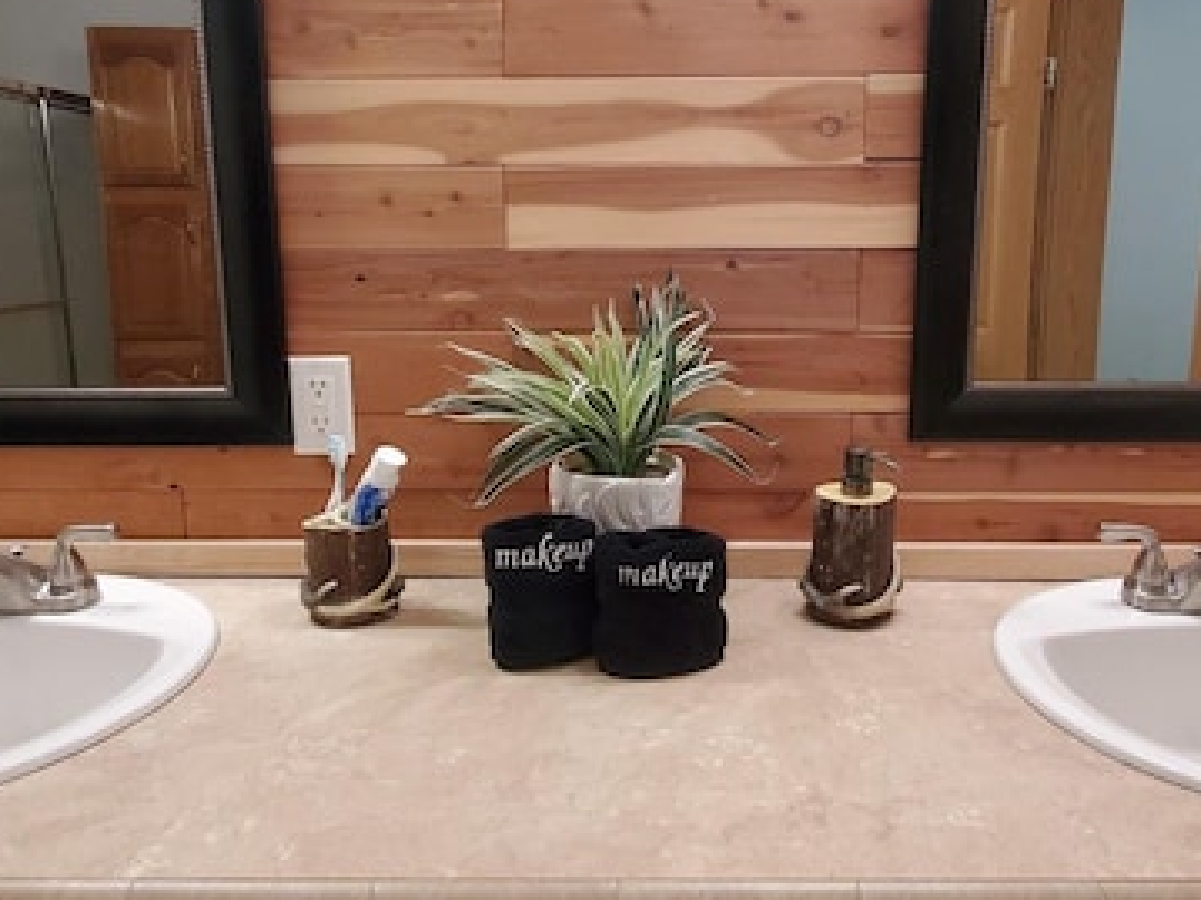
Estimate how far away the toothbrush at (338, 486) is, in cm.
101.1
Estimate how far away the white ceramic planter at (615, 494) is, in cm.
92.5
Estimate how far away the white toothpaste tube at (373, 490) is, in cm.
94.7
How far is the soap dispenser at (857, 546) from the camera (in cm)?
94.1
